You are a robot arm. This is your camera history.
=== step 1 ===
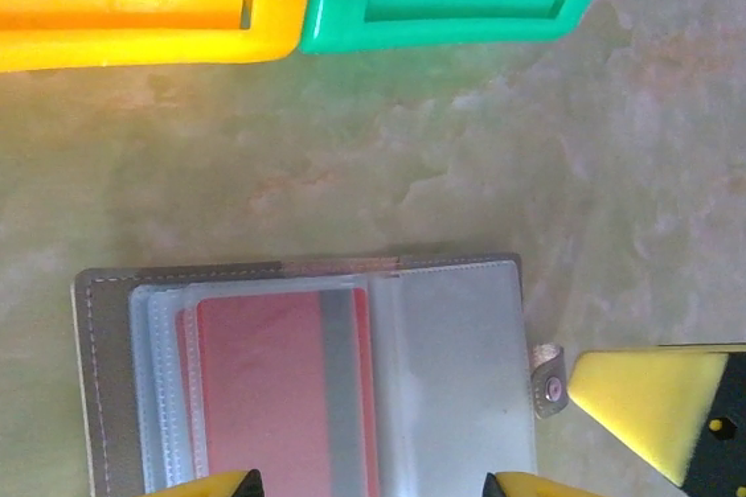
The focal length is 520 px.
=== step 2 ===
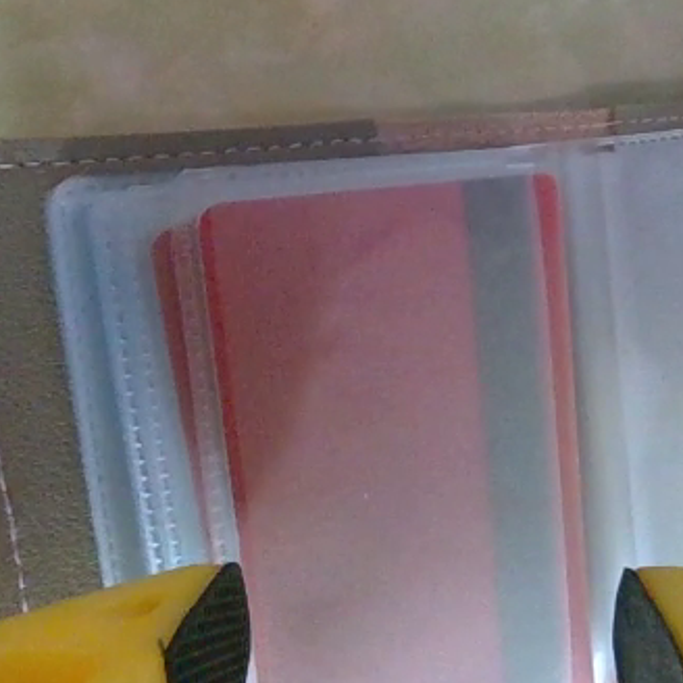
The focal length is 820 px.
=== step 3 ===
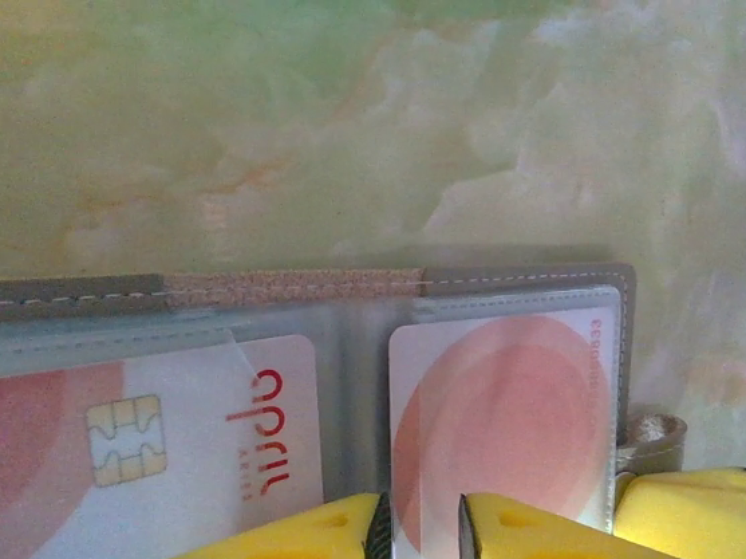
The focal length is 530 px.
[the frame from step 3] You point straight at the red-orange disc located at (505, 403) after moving 1.6 cm right and 0.8 cm up.
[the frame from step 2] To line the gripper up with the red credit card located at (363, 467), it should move 0.9 cm left and 0.1 cm up.
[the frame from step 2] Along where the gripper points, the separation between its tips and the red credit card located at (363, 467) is 1.4 cm.
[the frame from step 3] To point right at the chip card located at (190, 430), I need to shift 3.3 cm left and 2.3 cm up.
